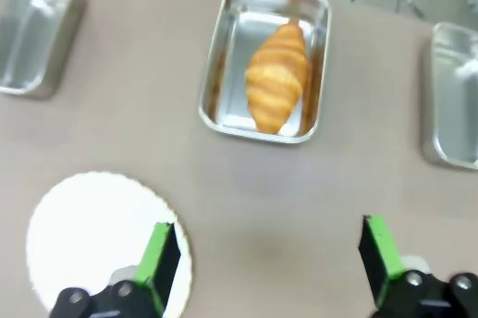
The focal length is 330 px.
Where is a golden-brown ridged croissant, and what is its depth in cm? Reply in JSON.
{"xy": [276, 68], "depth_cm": 35.5}
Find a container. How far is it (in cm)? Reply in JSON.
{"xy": [254, 7], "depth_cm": 40.2}
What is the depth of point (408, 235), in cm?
36.8
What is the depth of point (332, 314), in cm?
35.0
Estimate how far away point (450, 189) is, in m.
0.378
